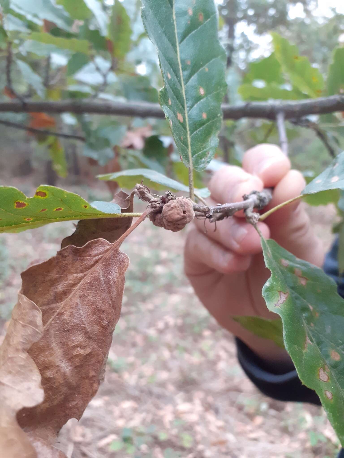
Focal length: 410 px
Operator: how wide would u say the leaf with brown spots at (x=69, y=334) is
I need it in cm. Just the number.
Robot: 4.3
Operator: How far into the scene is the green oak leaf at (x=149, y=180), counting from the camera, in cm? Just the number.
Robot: 24.9
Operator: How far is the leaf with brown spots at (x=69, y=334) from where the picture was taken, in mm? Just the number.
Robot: 178
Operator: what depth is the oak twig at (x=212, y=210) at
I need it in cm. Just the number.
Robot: 20.1
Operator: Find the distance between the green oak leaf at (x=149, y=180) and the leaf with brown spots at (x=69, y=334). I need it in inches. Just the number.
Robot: 4.2
